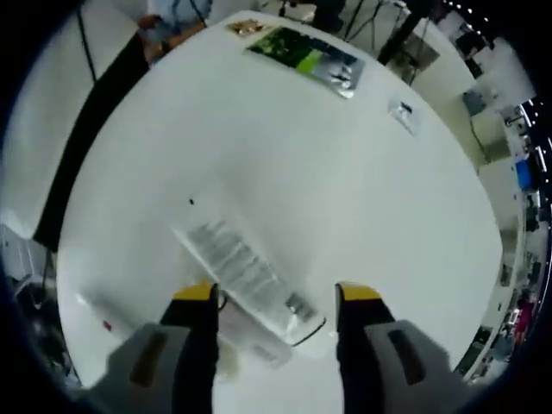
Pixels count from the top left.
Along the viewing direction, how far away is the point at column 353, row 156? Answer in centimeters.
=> Approximately 17.4 centimeters.
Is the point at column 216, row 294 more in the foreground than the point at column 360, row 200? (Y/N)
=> Y
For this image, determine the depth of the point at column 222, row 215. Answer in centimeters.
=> It's about 15.2 centimeters away.
